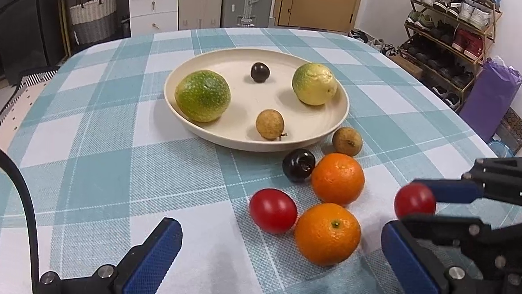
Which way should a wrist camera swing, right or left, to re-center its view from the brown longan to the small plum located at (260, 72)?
left

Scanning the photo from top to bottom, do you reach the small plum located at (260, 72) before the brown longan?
yes

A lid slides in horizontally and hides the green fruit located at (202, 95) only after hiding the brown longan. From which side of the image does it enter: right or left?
right

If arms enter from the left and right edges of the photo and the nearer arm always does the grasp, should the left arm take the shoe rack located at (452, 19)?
no

